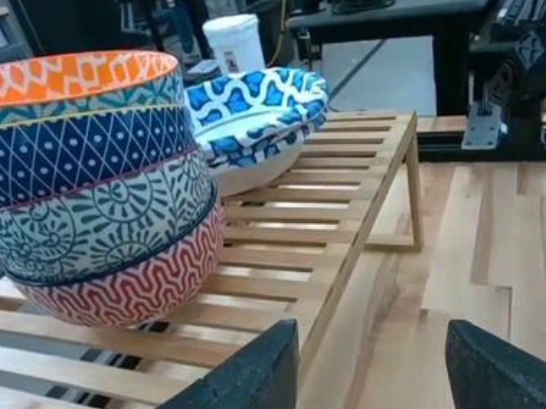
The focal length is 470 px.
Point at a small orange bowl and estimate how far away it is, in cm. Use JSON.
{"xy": [72, 74], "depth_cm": 27.3}
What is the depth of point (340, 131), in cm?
46.8
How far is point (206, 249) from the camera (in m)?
0.258
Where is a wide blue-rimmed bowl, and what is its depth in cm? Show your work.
Position in the image: (15, 164)
Edges: (59, 117), (74, 189)
Span in the image = sqrt((74 - 59)^2 + (189 - 117)^2) = 74 px
Actual span: about 2.9 cm
Depth = focal length * actual span / span in the image = 470 * 2.9 / 74 = 18.4 cm
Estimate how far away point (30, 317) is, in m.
0.304
